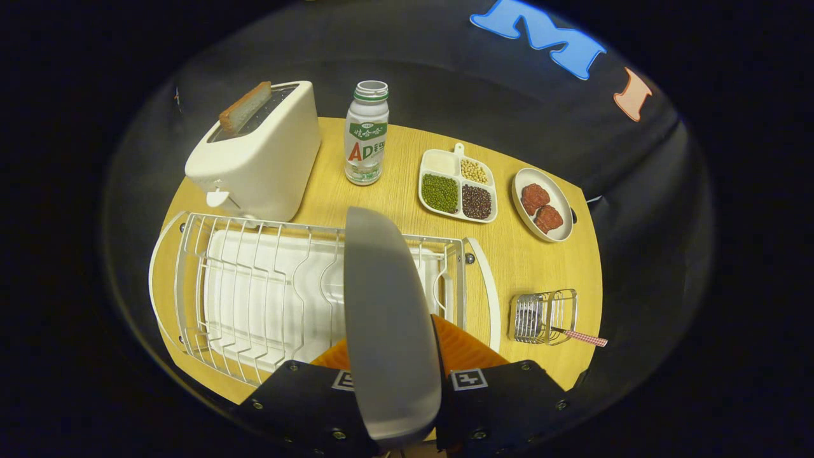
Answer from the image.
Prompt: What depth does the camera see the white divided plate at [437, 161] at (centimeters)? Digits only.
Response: 38.5

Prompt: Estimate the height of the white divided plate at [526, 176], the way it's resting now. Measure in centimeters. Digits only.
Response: 3.0

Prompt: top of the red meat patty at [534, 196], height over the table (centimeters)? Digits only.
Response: 2.3

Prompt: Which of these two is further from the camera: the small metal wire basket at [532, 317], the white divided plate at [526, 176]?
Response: white divided plate

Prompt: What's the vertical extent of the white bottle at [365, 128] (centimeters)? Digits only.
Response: 19.4

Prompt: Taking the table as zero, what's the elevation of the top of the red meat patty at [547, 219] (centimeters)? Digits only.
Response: 2.2

